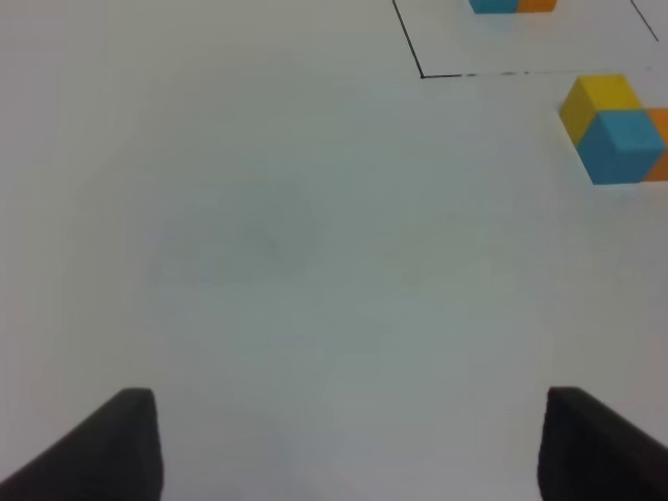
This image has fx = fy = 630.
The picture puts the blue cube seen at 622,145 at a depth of 45 cm.
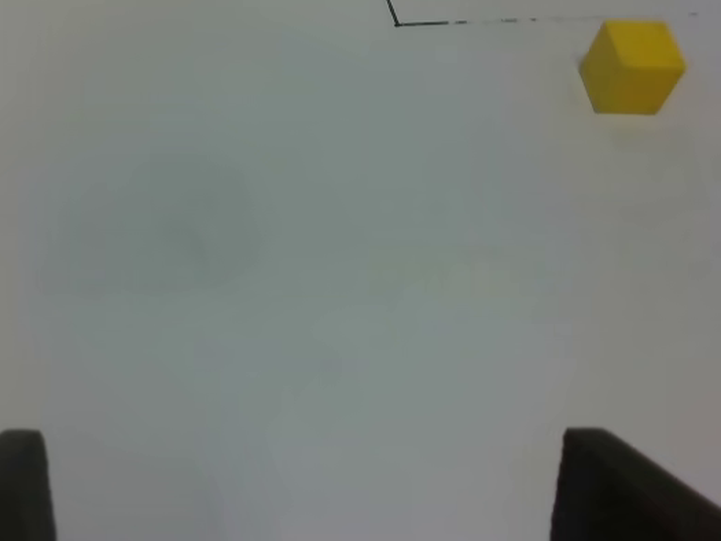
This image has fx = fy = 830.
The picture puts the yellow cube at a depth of 48 cm.
